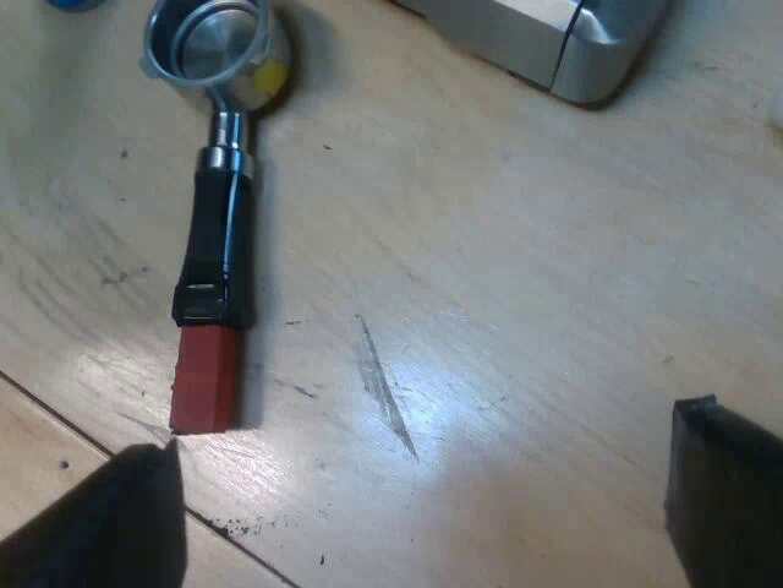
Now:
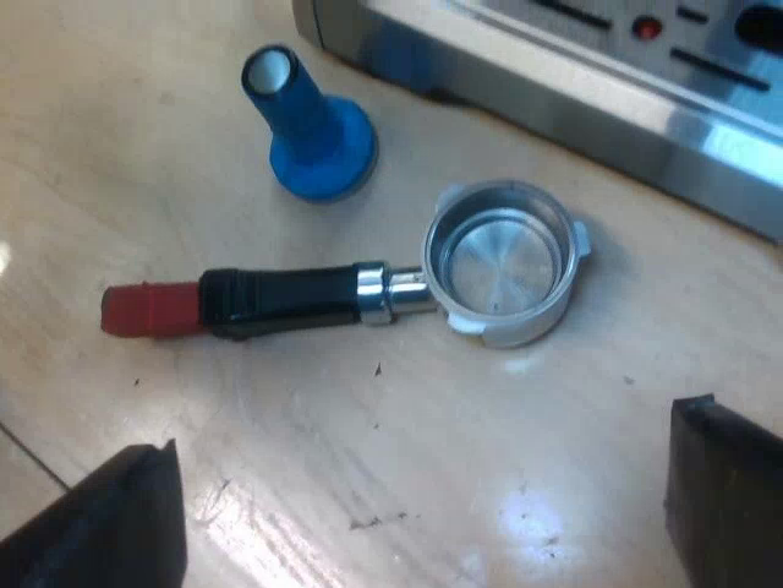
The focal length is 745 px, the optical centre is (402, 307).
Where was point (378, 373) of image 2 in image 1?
[124, 156]
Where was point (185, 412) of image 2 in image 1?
out of view
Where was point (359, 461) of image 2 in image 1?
[109, 229]
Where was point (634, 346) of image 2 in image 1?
[333, 119]
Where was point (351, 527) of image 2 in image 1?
[103, 283]
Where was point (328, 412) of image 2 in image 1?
[82, 191]
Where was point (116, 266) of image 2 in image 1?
out of view
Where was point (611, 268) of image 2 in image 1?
[317, 54]
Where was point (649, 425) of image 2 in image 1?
[341, 183]
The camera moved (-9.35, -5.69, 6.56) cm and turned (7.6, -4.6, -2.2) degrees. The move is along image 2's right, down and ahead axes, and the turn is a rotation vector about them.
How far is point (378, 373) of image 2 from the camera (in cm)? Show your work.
Match in image 1: (124, 156)
Lens distortion: small
With the camera's turn undone = (124, 156) rotated by (-7.6, 4.6, 2.2) degrees = (199, 250)
Parallax in x = 199 - 378 = -179 px
Pixels from centre = 199 - 402 = -203 px
Depth = (focal length * move right - pixels from centre * move ahead) / parallax = (745 * (-9.35) - (-203) * 6.56) / (-179) = (-6965.75 - (-1331.68)) / (-179) = -5634.07 / (-179) = 31.5 cm
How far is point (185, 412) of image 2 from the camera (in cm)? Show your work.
Match in image 1: out of view, so can't triangulate
Depth ~ 33.7 cm
